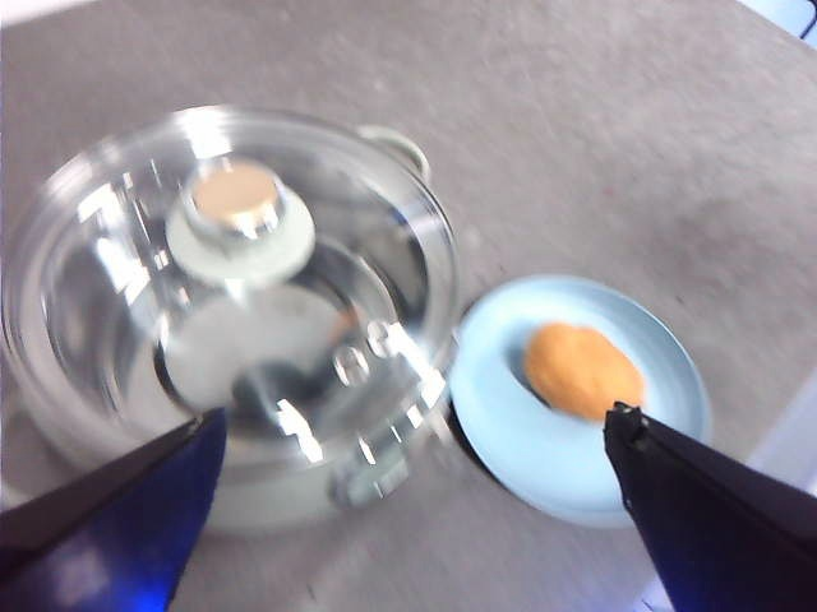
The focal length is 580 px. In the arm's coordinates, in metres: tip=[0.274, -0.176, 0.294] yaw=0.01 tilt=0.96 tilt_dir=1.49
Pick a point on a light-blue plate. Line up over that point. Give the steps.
Light-blue plate: pixel (543, 451)
Going straight down, the gripper lands at: (367, 602)
Gap right in the image ≈ 0.123 m
Gap up in the image ≈ 0.098 m
Image right, in the arm's axes = (cos(yaw), sin(yaw)) = (cos(0.01), sin(0.01)) = (1.000, 0.010)
Image up, in the arm's axes = (-sin(yaw), cos(yaw)) = (-0.010, 1.000)
Move = gap right × image right + gap up × image up = 0.123 × (1.000, 0.010) + 0.098 × (-0.010, 1.000) = (0.122, 0.099) m
Target = tip + move = (0.274, -0.176) + (0.122, 0.099) = (0.396, -0.077) m
Distance to move = √(0.122² + 0.099²) = 0.157 m
Lined up before moving (within 0.02 m)? 0.157 ≥ 0.02, so no
